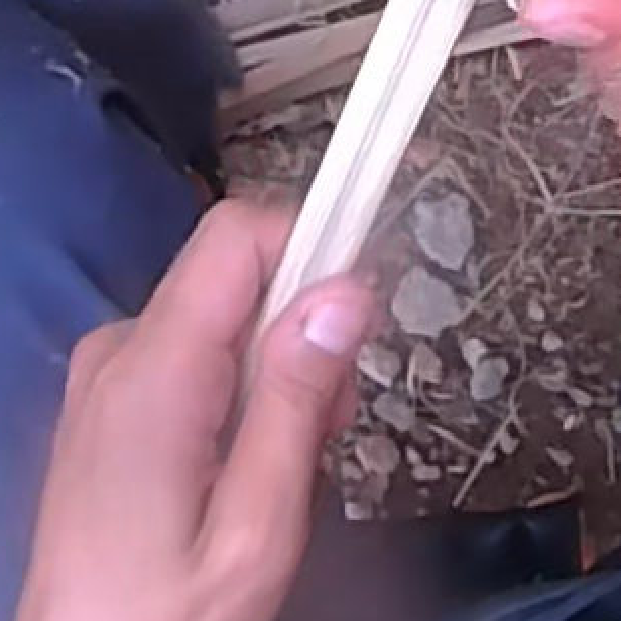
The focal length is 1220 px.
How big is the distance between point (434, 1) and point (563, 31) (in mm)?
29

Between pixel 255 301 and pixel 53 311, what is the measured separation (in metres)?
0.104

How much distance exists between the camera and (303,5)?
0.855m

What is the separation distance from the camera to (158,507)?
0.943 feet

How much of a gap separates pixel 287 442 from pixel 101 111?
5.64 inches

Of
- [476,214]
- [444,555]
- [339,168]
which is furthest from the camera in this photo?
[476,214]

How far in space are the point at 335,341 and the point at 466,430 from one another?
65.6 cm

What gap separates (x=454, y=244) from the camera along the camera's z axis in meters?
0.932

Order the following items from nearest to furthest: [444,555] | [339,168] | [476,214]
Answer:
[339,168] → [444,555] → [476,214]

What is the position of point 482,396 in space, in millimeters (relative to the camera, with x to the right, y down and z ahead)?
(134, 66, 939)

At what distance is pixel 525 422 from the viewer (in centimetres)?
93.9

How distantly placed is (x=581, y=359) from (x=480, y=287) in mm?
98

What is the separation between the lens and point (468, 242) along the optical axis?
36.71 inches

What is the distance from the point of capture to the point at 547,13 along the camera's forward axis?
265 millimetres

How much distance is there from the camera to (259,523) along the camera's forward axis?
29.2 cm

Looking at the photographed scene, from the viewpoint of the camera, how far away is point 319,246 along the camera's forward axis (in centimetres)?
29.6

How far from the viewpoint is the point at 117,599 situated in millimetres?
296

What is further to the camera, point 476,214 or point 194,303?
point 476,214

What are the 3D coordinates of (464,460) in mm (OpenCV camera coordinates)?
(120, 117, 942)

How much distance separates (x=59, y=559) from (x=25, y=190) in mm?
121

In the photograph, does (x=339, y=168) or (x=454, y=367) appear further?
(x=454, y=367)

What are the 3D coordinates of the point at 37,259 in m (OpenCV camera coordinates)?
(-0.081, -0.015, 0.380)

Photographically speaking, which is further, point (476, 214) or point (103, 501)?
point (476, 214)
